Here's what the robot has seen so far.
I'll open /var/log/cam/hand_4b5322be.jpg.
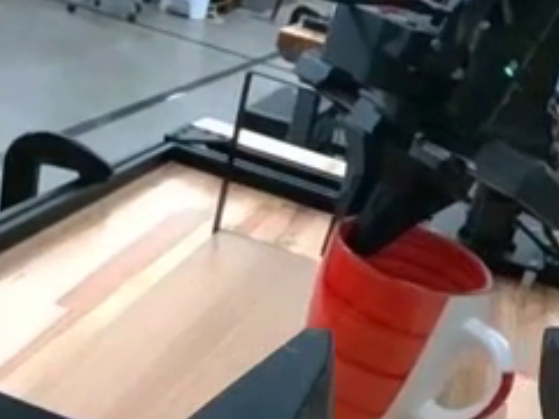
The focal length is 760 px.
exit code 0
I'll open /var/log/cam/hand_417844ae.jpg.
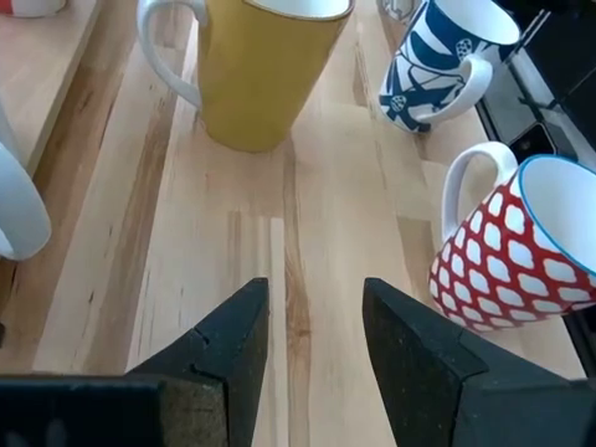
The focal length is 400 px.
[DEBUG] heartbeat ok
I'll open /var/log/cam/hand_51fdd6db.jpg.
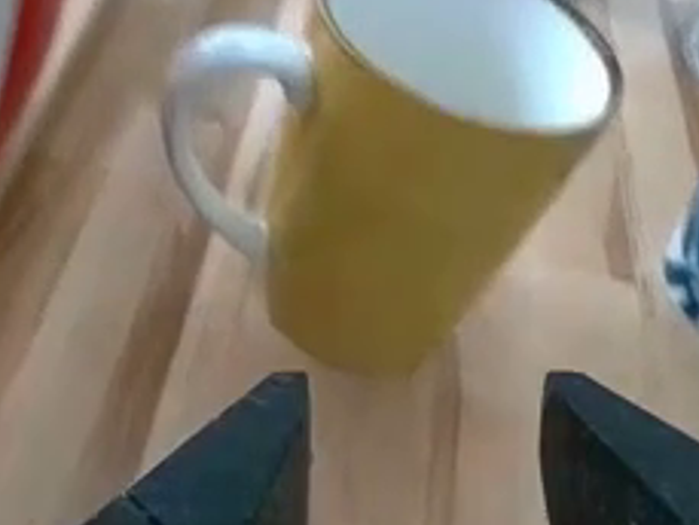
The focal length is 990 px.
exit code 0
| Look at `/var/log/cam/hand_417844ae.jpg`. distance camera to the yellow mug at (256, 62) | 24.1 centimetres |
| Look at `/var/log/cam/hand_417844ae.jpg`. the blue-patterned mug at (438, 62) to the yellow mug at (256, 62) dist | 16.5 centimetres |
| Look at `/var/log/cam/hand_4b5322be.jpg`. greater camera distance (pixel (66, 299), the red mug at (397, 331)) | pixel (66, 299) |
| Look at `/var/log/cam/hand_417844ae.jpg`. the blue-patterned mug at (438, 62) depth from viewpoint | 32.5 centimetres |
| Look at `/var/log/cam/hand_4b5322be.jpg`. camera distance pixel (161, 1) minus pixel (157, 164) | 483.4 centimetres |
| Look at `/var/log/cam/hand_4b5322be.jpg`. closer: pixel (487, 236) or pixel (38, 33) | pixel (487, 236) |
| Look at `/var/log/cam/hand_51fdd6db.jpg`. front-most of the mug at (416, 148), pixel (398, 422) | the mug at (416, 148) |
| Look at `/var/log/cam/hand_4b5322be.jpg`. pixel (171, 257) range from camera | 66.7 centimetres |
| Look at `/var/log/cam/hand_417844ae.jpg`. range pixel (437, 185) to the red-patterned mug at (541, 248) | 16.2 centimetres |
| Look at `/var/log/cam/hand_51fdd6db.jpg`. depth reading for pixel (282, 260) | 32.1 centimetres |
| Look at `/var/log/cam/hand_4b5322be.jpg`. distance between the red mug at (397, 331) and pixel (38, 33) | 465.3 centimetres |
